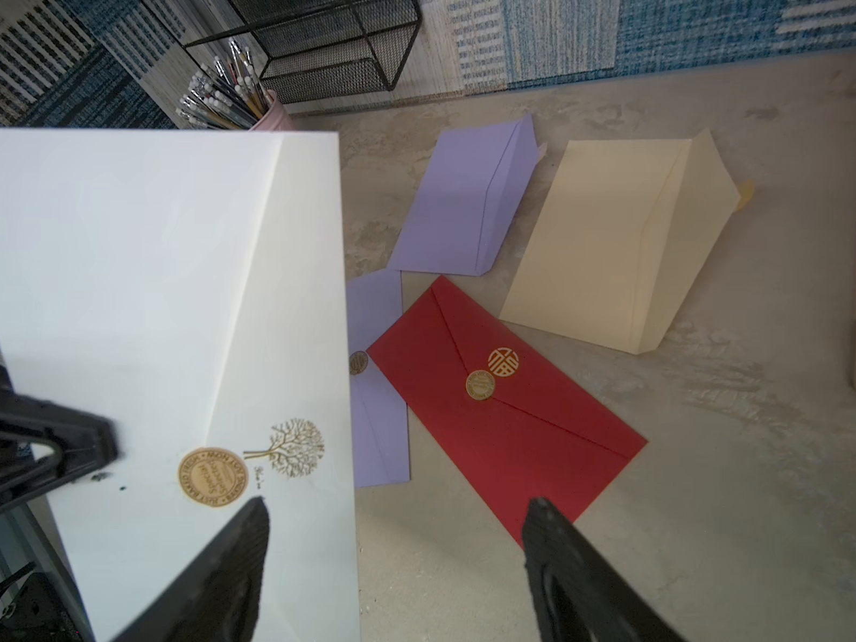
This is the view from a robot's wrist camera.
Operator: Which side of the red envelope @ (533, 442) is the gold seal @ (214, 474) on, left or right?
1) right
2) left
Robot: 2)
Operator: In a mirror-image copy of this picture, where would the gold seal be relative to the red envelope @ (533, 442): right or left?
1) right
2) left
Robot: 1)
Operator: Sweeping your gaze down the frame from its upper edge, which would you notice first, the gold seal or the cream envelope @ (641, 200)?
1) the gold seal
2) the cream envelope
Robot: 2)
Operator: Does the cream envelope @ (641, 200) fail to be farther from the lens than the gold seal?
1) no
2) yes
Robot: 1)
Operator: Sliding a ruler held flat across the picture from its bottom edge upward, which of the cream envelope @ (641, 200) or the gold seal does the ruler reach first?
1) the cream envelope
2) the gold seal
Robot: 2)
